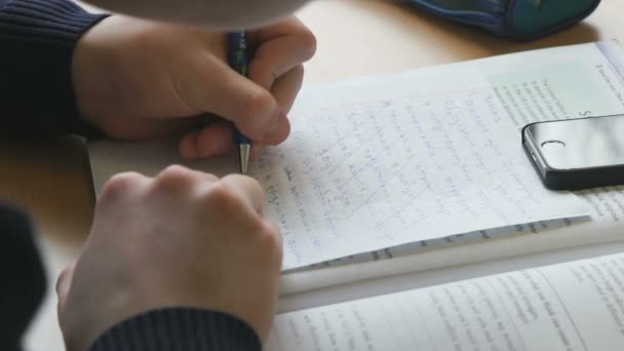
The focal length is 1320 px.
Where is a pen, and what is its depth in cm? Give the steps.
Location: (242, 69)
Endpoints: (236, 32), (244, 173)
Span in pixels = √((244 - 236)² + (173 - 32)²) = 141 px
True span ≈ 7.2 cm
Depth = focal length × true span / span in pixels = 1320 × 7.2 / 141 = 67.4 cm
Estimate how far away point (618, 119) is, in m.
0.678
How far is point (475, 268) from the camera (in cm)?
60.5
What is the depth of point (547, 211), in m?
0.626
